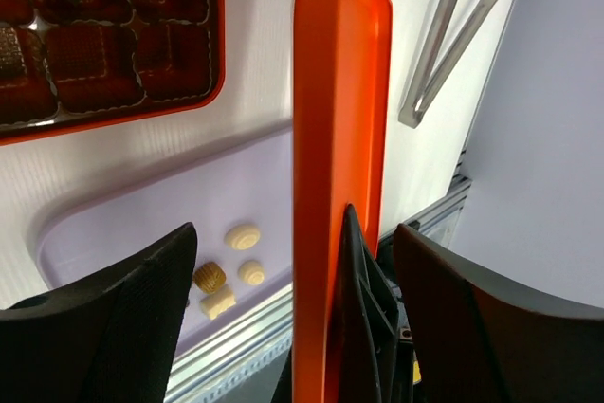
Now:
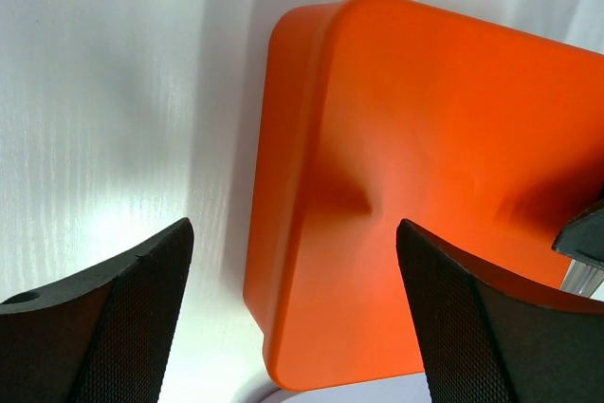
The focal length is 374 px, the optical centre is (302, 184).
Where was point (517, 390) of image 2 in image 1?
on the gripper
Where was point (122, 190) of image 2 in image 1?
out of view
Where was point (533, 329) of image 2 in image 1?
on the gripper
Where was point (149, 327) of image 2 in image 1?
on the gripper
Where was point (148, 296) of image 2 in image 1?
on the gripper
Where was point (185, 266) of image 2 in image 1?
on the gripper
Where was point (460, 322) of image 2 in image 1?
on the gripper
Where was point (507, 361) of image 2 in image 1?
on the gripper
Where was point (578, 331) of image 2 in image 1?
on the gripper
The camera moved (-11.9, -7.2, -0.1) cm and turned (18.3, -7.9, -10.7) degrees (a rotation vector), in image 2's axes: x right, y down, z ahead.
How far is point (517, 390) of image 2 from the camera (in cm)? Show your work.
Match in image 1: it moves with the camera, so can't triangulate
Estimated depth ~ 7.1 cm
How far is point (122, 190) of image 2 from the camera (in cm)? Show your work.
Match in image 1: out of view, so can't triangulate
Estimated depth ~ 17.0 cm
